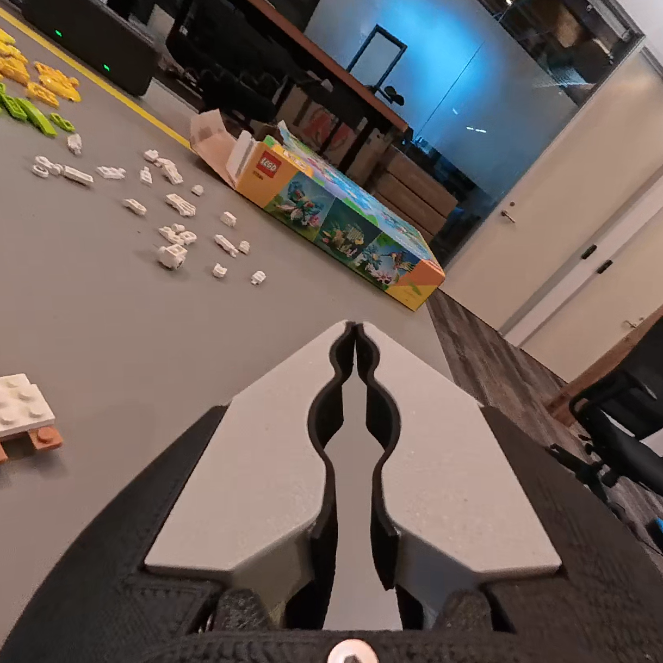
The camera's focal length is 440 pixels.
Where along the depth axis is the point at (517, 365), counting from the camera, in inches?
Relative to the camera, the point at (517, 365) sits at a depth of 155.9 inches.
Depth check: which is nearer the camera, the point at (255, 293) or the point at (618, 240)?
Checking the point at (255, 293) against the point at (618, 240), the one with less depth is the point at (255, 293).
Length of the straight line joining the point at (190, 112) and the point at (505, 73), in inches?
The 3D distance between the point at (190, 112) and the point at (505, 73) comes to 145.9 inches.
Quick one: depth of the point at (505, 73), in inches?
The point at (505, 73) sits 139.1 inches from the camera.
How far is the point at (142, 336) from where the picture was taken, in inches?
Looking through the camera, the point at (142, 336) is about 9.1 inches away.
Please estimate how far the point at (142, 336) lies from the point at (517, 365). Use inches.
Measured point to point, the point at (142, 336) and the point at (517, 365) are 164.3 inches apart.
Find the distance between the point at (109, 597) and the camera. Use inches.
Measured from the camera, the point at (109, 597) is 2.4 inches away.
